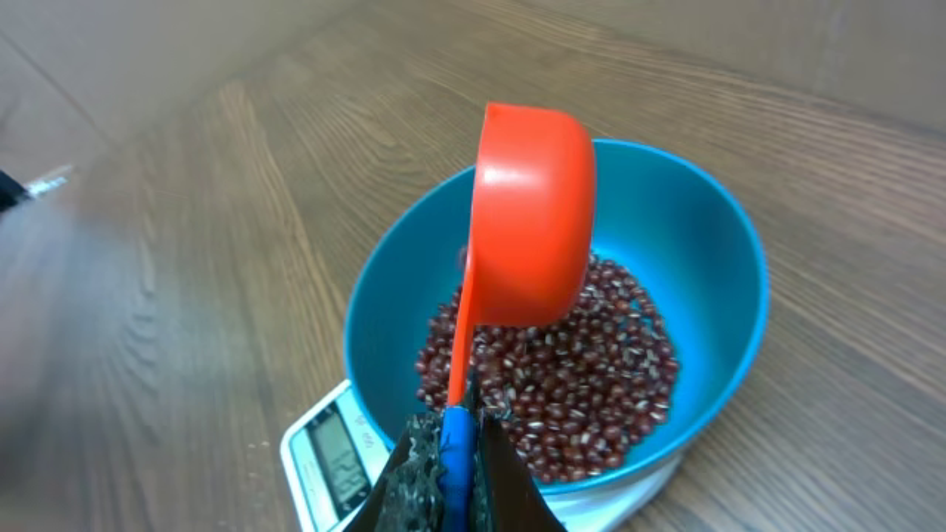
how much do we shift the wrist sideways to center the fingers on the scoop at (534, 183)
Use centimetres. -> 1.6 cm to the right, approximately.
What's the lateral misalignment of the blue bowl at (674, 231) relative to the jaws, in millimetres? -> 95 mm to the right, more or less.
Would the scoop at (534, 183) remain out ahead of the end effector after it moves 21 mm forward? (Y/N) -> Y
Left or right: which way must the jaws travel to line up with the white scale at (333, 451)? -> The white scale at (333, 451)? left.
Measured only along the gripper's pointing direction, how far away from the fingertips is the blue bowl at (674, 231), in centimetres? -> The blue bowl at (674, 231) is 13.8 cm ahead.
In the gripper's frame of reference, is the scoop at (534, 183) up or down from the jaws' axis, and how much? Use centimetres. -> The TCP, moving up or down in the gripper frame to center on the scoop at (534, 183), needs to go 3.9 cm up.
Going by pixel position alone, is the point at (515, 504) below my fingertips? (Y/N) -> Y.
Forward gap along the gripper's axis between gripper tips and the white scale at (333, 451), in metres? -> I'd say 0.130 m.
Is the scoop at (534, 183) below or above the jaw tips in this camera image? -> In the camera image, the scoop at (534, 183) is above the jaw tips.
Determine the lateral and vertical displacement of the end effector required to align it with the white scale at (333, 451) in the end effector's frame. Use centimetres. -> It's 7.8 cm to the left and 13.8 cm down.
